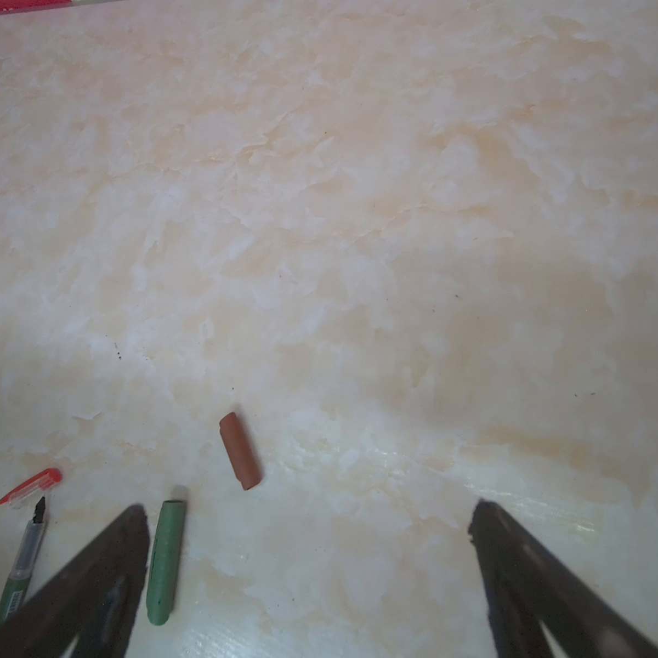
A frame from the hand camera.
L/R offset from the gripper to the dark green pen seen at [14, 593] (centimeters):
left by 19.1
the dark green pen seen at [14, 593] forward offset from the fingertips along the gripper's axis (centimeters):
7.4
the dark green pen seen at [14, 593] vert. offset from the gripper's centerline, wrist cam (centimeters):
down by 16.7
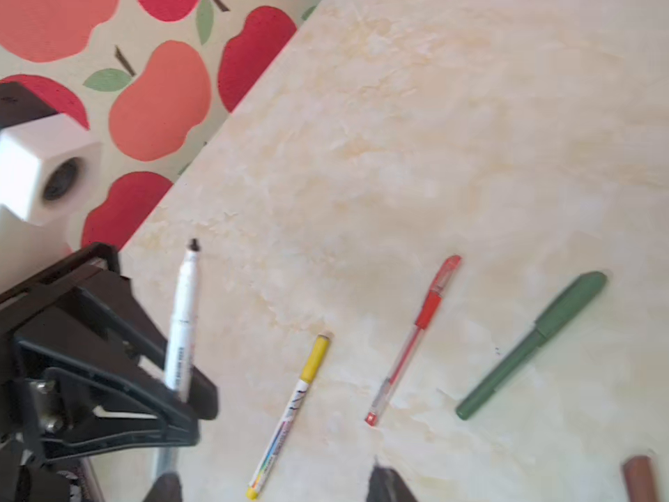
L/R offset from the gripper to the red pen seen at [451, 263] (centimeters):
right by 15.2
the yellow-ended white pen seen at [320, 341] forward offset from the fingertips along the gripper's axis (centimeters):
27.9
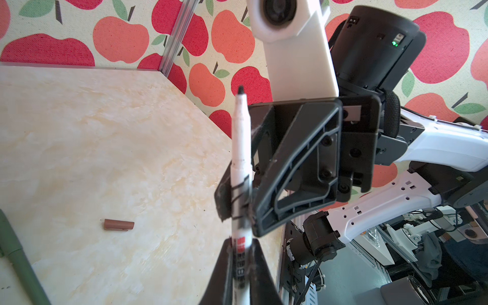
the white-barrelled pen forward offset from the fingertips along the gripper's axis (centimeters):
0.5
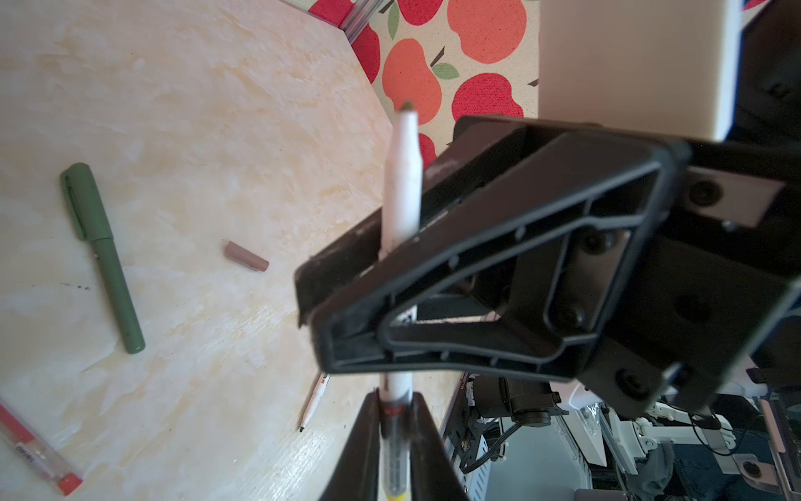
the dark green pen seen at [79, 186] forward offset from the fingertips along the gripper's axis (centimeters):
13.7
